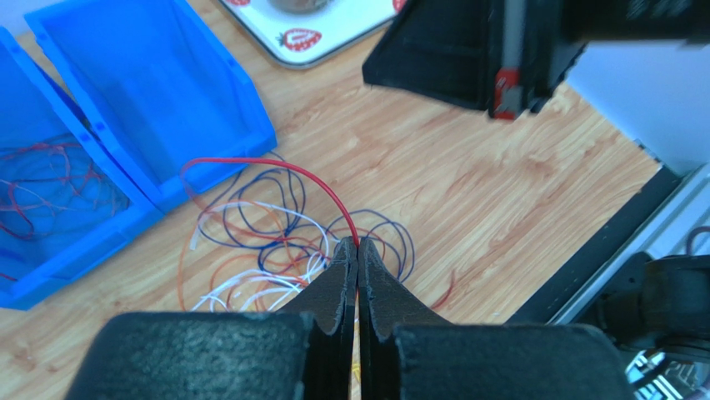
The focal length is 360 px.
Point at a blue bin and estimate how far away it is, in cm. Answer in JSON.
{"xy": [163, 91], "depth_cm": 48.8}
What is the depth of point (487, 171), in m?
0.493
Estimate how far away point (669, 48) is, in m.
0.499
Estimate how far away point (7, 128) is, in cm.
42.9
